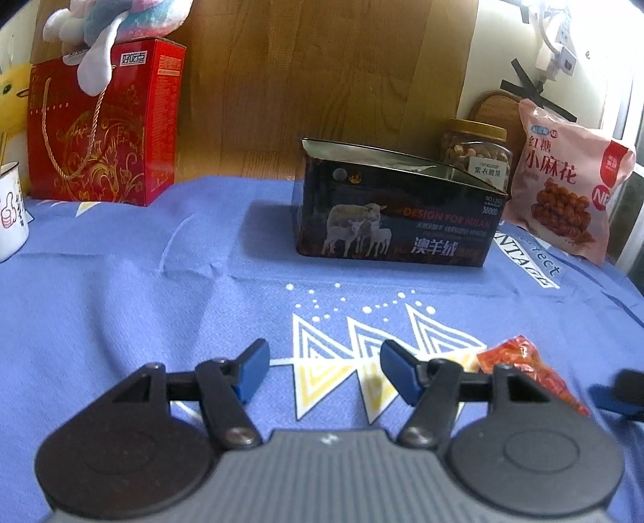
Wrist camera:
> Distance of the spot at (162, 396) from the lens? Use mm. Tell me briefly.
It's 71 mm away.
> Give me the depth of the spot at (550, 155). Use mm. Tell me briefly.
Maybe 355 mm.
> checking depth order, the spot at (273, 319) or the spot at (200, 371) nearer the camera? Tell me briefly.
The spot at (200, 371) is in front.
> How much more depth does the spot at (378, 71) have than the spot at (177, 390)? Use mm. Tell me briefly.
The gap is 266 mm.
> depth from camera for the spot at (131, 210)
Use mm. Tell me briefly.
Roughly 262 mm.
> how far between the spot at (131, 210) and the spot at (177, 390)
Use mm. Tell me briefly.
It's about 262 mm.
